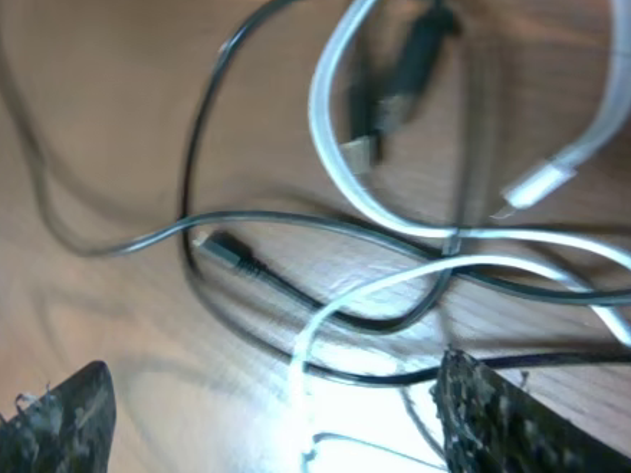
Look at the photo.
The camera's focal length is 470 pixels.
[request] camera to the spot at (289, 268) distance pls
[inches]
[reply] 8.3in
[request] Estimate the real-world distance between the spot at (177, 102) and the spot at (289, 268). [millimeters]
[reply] 107mm
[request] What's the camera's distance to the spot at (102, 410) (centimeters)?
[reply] 9.1cm
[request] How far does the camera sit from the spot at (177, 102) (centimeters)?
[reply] 23.7cm
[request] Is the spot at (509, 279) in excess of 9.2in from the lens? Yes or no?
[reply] no
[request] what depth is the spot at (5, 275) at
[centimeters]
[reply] 33.2cm
